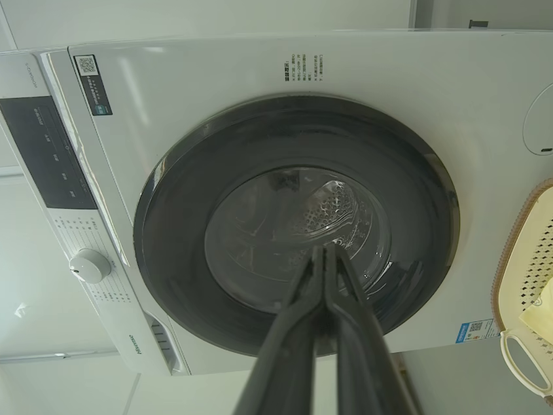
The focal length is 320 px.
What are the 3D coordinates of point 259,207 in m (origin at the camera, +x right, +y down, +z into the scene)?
(-0.026, 0.001, 0.523)

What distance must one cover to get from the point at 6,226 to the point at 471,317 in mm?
1370

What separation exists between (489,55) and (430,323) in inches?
19.18

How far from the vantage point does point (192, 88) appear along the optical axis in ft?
1.315

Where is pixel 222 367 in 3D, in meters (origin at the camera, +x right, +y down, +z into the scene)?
(-0.104, 0.310, 0.649)

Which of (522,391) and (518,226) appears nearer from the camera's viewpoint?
(518,226)

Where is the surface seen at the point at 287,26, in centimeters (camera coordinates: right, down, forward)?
(3.1, -51.2, 93.4)

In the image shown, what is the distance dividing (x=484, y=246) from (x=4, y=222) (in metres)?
1.365

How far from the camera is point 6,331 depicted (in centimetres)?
139.2

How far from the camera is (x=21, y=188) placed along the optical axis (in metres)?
1.096

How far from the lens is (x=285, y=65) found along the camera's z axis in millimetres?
385

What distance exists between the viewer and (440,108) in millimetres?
404

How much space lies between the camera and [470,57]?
0.374 meters

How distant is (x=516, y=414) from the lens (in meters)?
0.649

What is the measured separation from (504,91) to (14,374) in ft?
6.171

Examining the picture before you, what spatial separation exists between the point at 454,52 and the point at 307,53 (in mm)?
180

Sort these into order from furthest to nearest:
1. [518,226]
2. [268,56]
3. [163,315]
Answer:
[163,315] → [518,226] → [268,56]

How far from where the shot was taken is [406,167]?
1.347 ft

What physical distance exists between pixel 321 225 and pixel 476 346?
2.105 ft

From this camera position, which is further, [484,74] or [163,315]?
[163,315]

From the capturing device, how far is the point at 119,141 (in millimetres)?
432

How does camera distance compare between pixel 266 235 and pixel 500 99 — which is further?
pixel 266 235

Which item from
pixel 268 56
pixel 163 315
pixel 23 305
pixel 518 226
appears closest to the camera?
pixel 268 56
